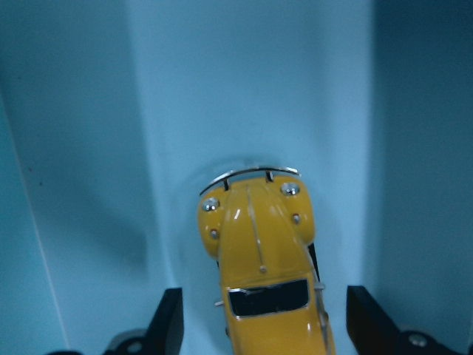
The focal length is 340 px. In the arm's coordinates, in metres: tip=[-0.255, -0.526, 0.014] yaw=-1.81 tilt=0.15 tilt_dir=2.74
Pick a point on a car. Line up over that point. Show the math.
Car: at (256, 227)
Going straight down, the gripper lands at: (262, 290)
Offset right in the picture: about -0.004 m
Offset up in the picture: about 0.049 m
Picture right, in the arm's axes = (cos(yaw), sin(yaw)) = (cos(-1.81), sin(-1.81)) = (-0.237, -0.972)
Picture up, in the arm's axes = (-sin(yaw), cos(yaw)) = (0.972, -0.237)
Move = offset right * picture right + offset up * picture up = -0.004 * (-0.237, -0.972) + 0.049 * (0.972, -0.237) = (0.049, -0.008) m
Goal = tip + move = (-0.255, -0.526) + (0.049, -0.008) = (-0.206, -0.534) m
Length of the move = sqrt(0.049^2 + (-0.008)^2) = 0.050 m
Lined up to begin with (within 0.02 m)? 0.050 >= 0.02, so no
